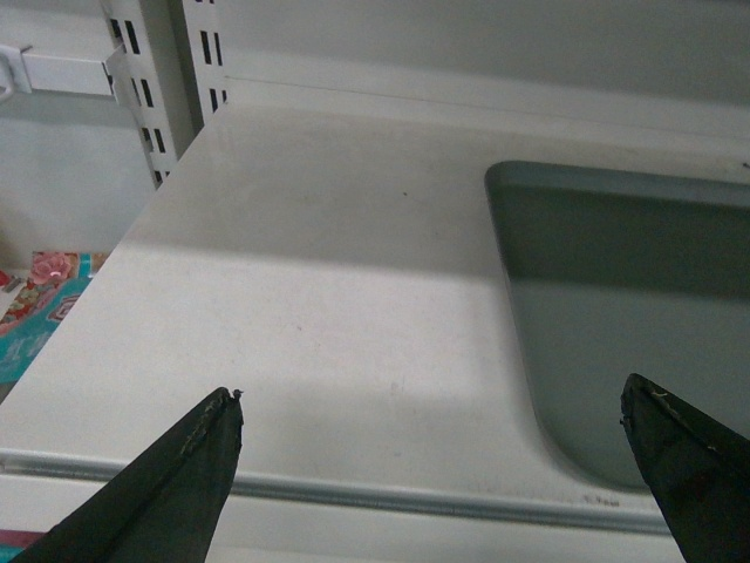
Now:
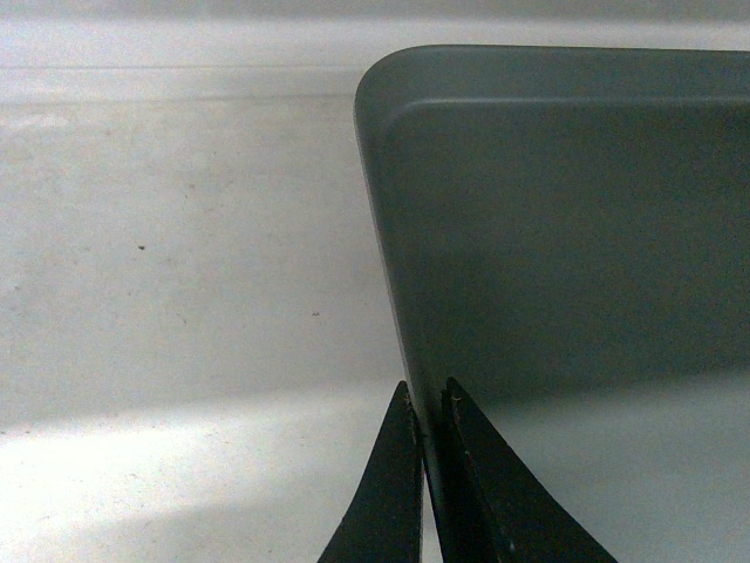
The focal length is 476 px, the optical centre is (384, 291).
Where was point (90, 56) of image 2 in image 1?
[375, 87]
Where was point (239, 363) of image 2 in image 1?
[474, 257]
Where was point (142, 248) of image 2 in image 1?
[405, 193]
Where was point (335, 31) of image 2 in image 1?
[531, 90]
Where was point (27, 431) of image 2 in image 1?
[355, 265]
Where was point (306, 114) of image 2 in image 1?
[500, 141]
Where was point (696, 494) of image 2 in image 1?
out of view
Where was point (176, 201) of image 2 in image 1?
[422, 174]
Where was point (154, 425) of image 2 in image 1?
[426, 275]
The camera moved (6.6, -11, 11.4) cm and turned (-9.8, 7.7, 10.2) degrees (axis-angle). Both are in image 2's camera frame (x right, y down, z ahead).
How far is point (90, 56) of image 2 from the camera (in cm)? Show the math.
Match in image 1: (375, 87)
Lens distortion: small
With the camera's turn undone = (375, 87) rotated by (9.8, -7.7, -10.2) degrees = (258, -11)
Parallax in x = 258 - 90 = 168 px
Pixels from centre = 258 - 384 = -126 px
Depth = (focal length · move right - pixels from centre · move ahead) / parallax = (476 · 6.6 - (-126) · 11.4) / 168 = (3141.6 - (-1436.4)) / 168 = 4578 / 168 = 27.2 cm
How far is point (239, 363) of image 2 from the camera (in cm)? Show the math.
Match in image 1: (474, 257)
Lens distortion: small
With the camera's turn undone = (474, 257) rotated by (9.8, -7.7, -10.2) degrees = (396, 165)
Parallax in y = 165 - 363 = -198 px
Pixels from centre = 165 - 291 = -126 px
Depth = (focal length · move down - pixels from centre · move ahead) / parallax = (476 · (-11) - (-126) · 11.4) / (-198) = (-5236 - (-1436.4)) / (-198) = -3799.6 / (-198) = 19.2 cm
